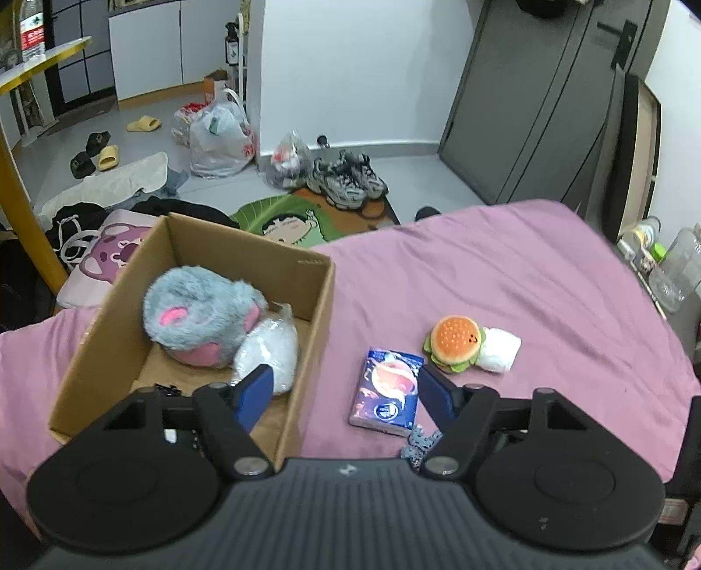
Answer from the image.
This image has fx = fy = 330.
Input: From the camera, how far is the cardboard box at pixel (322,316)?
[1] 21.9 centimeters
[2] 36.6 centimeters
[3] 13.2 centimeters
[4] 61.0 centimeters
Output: 1
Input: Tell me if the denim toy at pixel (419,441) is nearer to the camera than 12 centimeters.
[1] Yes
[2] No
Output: 2
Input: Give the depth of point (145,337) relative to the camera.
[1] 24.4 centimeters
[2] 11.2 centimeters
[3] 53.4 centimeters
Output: 1
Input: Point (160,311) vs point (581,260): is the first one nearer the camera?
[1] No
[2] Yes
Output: 2
